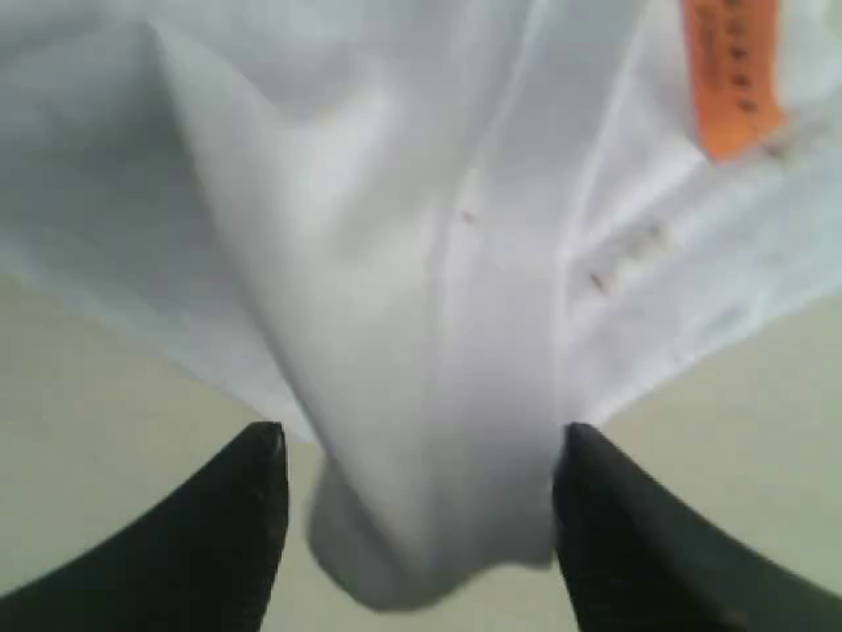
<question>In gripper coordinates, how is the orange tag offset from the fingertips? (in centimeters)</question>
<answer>right by 7.1 centimetres, up by 7.4 centimetres, forward by 5.7 centimetres</answer>
